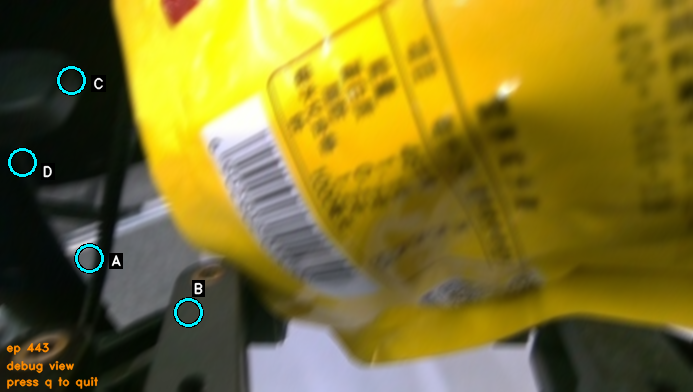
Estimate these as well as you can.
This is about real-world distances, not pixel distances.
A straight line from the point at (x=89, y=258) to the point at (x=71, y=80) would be 1123 mm long.
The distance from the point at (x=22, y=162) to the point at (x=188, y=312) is 199 mm.
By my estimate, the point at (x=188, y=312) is 62 mm from the camera.
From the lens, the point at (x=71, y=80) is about 187 mm away.
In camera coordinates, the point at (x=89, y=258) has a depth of 1076 mm.
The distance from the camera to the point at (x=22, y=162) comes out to 190 mm.
